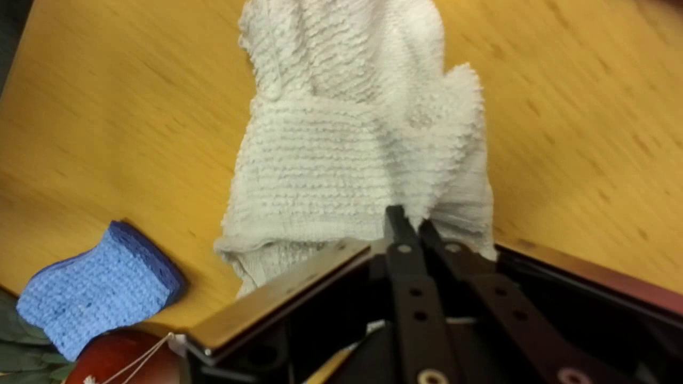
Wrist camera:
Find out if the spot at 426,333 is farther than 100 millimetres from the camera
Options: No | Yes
No
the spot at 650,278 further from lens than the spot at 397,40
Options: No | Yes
Yes
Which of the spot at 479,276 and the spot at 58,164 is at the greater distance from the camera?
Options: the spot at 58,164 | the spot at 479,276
the spot at 58,164
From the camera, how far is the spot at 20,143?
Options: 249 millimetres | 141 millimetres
249 millimetres
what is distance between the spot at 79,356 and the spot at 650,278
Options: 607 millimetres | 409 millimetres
409 millimetres
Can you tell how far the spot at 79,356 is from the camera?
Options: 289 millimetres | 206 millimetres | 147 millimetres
289 millimetres
